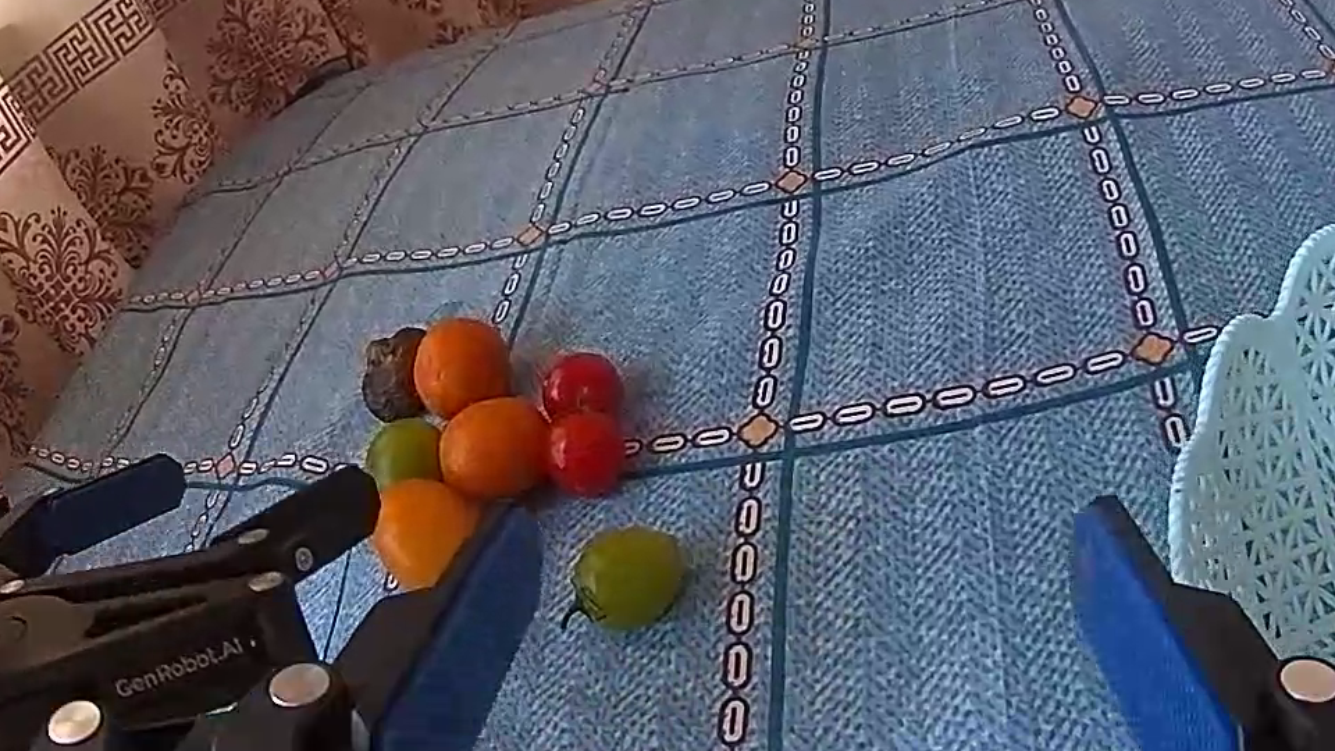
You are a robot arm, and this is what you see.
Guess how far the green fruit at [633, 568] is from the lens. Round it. About 9 in.
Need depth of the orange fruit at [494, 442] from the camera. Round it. Roughly 10 in from the viewpoint.
